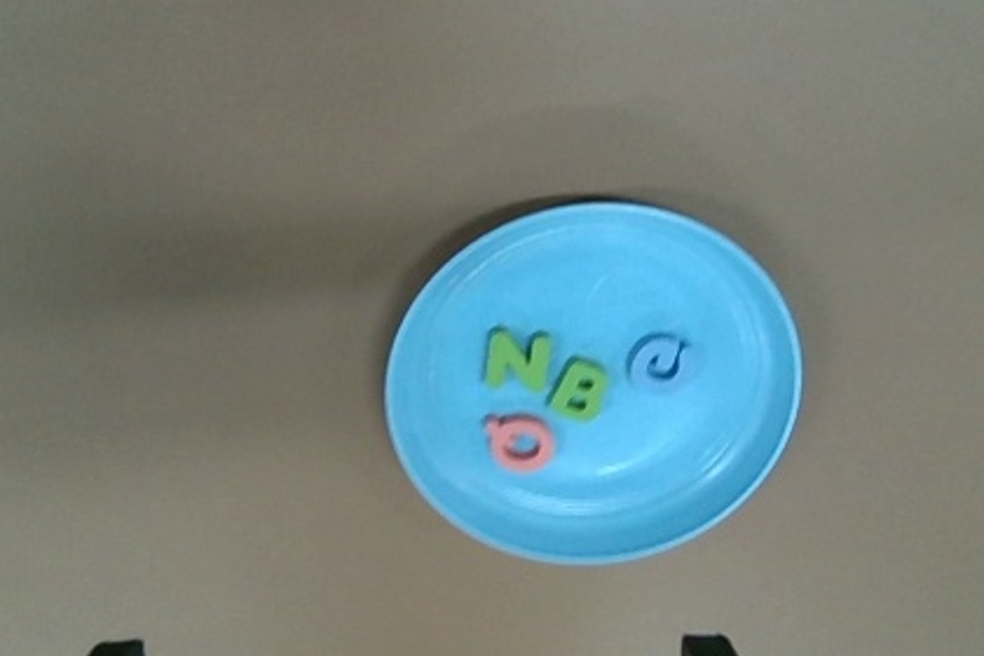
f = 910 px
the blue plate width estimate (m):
0.197
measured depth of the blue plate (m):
0.444
